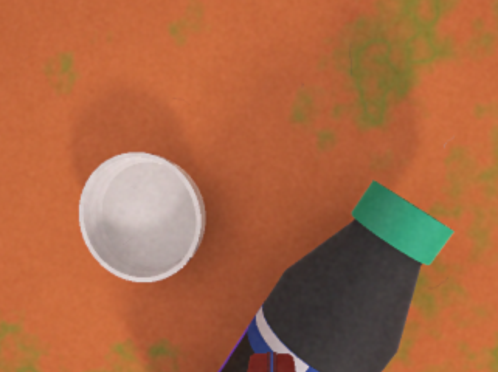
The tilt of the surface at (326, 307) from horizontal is 26 degrees.
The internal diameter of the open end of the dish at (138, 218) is 4.6 centimetres.
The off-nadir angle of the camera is 14 degrees.
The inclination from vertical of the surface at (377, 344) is 51 degrees.
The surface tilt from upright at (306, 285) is 42 degrees.
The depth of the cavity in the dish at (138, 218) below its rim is 1.0 centimetres.
